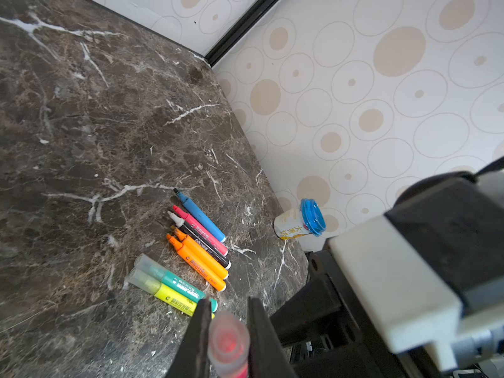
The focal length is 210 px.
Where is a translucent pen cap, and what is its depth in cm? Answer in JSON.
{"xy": [139, 278], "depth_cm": 23.3}
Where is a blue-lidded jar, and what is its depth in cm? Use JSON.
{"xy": [301, 221], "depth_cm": 52.4}
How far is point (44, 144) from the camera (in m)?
0.22
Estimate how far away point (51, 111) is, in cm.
24.0
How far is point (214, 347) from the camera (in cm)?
7.2
